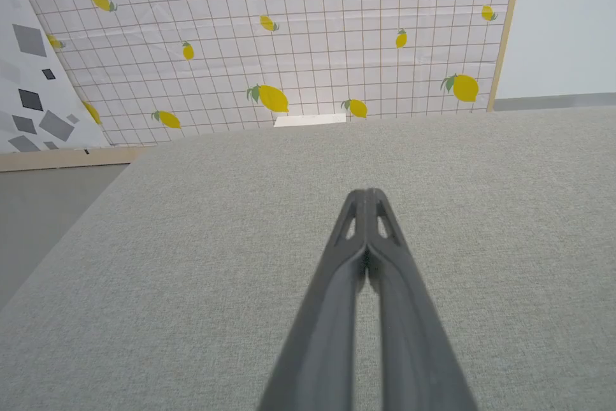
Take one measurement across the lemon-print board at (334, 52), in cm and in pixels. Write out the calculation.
Real size ≈ 124.9 cm
Endpoints: (55, 52), (500, 52)
Size in pixels = 500 - 55 = 445 px
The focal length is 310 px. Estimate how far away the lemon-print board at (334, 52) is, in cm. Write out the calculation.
Distance = focal length * real size / size in pixels = 310 * 124.9 / 445 = 87.0 cm
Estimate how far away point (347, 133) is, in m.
0.438
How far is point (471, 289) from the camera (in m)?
0.230
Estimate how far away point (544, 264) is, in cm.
24.2
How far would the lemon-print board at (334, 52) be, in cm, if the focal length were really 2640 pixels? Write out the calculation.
Distance = focal length * real size / size in pixels = 2640 * 124.9 / 445 = 741.0 cm
